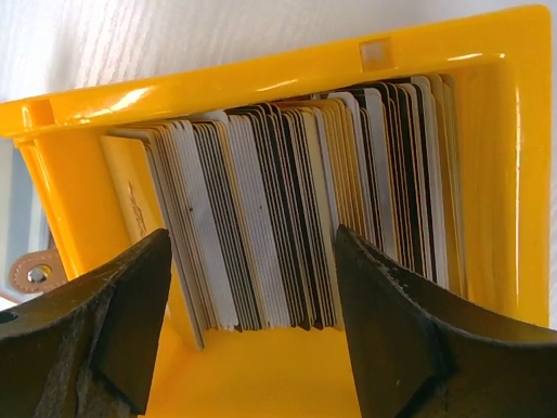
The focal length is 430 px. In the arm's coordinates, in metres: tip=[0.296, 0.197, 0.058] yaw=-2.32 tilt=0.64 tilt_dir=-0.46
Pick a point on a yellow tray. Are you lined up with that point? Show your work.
Yellow tray: at (287, 363)
Spot straight below the gripper: (259, 227)
Error right in the picture ≈ 0.013 m
Error up in the picture ≈ -0.052 m
Picture right, in the arm's axes = (cos(yaw), sin(yaw)) = (cos(-2.32), sin(-2.32)) = (-0.681, -0.732)
Picture up, in the arm's axes = (-sin(yaw), cos(yaw)) = (0.732, -0.681)
Move = error right × picture right + error up × picture up = 0.013 × (-0.681, -0.732) + (-0.052) × (0.732, -0.681) = (-0.047, 0.026) m
Target = tip + move = (0.296, 0.197) + (-0.047, 0.026) = (0.249, 0.223) m
Length of the move = √((-0.047)² + 0.026²) = 0.054 m
Lined up (within 0.02 m)? 0.054 ≥ 0.02, so no
